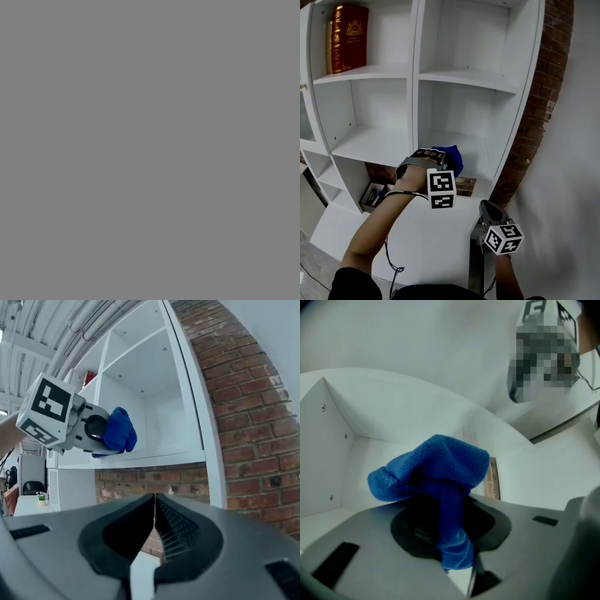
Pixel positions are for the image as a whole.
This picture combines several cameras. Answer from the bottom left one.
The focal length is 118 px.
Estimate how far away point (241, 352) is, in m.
0.393
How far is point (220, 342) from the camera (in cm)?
44.6
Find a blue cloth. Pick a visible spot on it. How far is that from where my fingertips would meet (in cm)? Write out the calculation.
Where the fingertips would meet: at (150, 493), depth ≈ 10.7 cm
Blue cloth: at (119, 430), depth ≈ 22.3 cm
Forward = object depth - fingertip depth = 22.3 - 10.7 = 11.6 cm
Right of the fingertips ≈ -6.7 cm
Down from the fingertips ≈ -6.7 cm
Distance = √(forward² + right² + down²) = √(11.6² + (-6.7)² + (-6.7)²) = 15.0 cm
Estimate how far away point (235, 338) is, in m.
0.409
